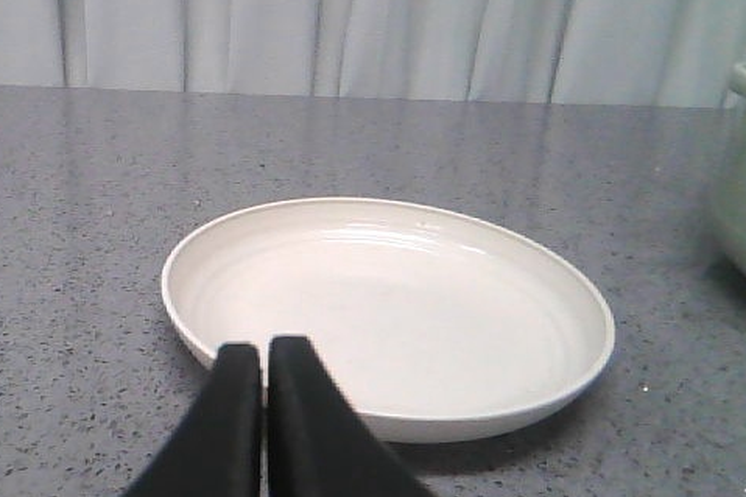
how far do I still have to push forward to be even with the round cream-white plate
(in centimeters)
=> Around 22.2 centimetres forward.
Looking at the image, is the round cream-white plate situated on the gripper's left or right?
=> The round cream-white plate? right.
